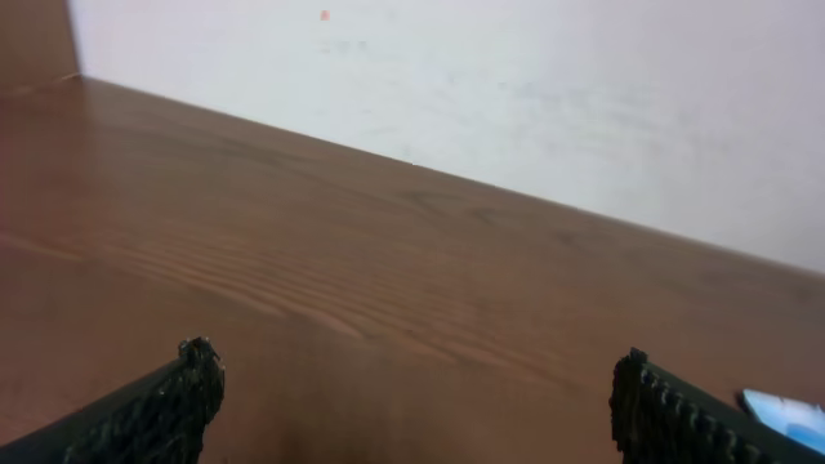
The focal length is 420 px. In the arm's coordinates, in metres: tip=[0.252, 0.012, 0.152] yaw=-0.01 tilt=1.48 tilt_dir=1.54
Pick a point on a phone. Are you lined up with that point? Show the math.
Phone: pixel (794, 418)
Going straight down, the gripper lands: below the picture
Gap right in the picture ≈ 0.354 m
Gap up in the picture ≈ 0.149 m
Picture right, in the arm's axes = (cos(yaw), sin(yaw)) = (cos(-0.01), sin(-0.01)) = (1.000, -0.010)
Picture up, in the arm's axes = (-sin(yaw), cos(yaw)) = (0.010, 1.000)
Move = gap right × picture right + gap up × picture up = 0.354 × (1.000, -0.010) + 0.149 × (0.010, 1.000) = (0.355, 0.145) m
New position = tip + move = (0.252, 0.012) + (0.355, 0.145) = (0.607, 0.157) m
Length of the move = √(0.355² + 0.145²) = 0.383 m
Lined up (within 0.02 m)? 0.383 ≥ 0.02, so no
